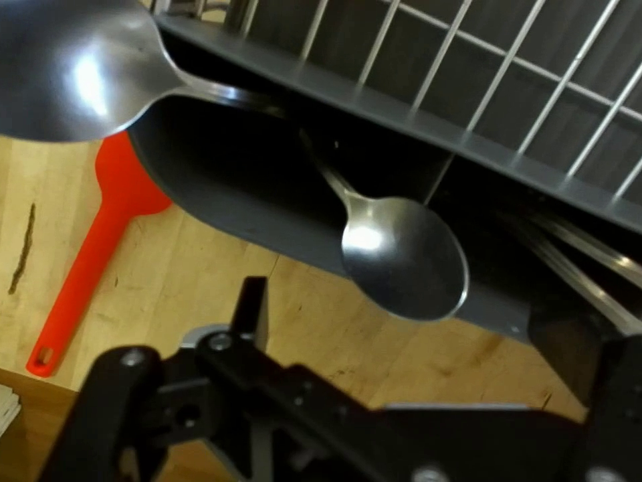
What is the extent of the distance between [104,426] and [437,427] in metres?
0.06

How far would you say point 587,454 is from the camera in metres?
0.07

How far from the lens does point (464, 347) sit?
37.6 cm

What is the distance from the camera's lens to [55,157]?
31.1cm

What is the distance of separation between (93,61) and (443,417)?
0.12 m

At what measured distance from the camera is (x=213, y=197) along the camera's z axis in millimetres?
166

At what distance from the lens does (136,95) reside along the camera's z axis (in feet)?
0.45

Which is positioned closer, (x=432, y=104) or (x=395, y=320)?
(x=432, y=104)

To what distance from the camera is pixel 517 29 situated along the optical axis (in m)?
0.24

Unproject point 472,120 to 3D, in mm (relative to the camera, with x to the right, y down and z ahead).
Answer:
(77, -61, 253)

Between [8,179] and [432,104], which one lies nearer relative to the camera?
[432,104]

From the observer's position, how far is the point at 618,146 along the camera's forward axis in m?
0.26

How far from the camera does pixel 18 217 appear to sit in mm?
330

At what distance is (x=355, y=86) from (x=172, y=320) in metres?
0.24

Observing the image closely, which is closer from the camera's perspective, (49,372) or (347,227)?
(347,227)

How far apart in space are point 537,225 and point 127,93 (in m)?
0.17

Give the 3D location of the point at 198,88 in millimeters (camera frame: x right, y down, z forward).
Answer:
(-38, -47, 151)

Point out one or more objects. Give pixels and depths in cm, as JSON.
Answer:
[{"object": "smaller spoon", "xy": [404, 257], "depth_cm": 16.1}, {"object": "large spoon", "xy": [41, 67], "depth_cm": 11.0}]
